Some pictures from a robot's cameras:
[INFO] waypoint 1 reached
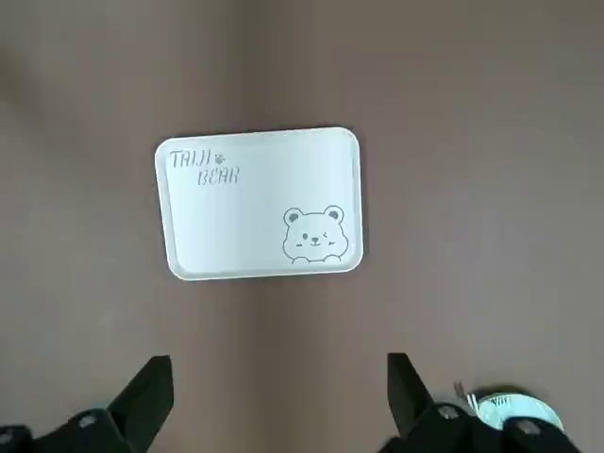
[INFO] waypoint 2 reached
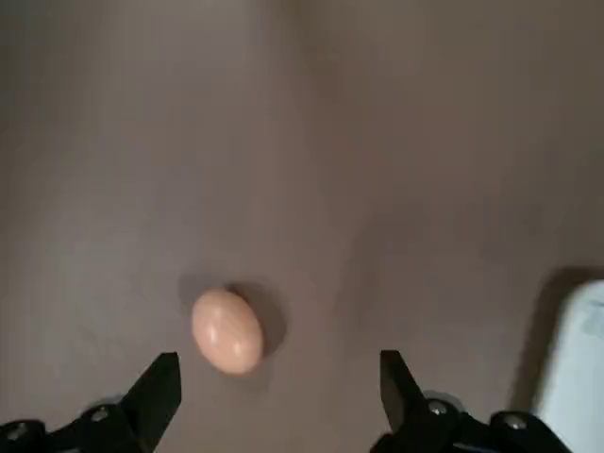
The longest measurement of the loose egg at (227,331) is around 6.2cm.
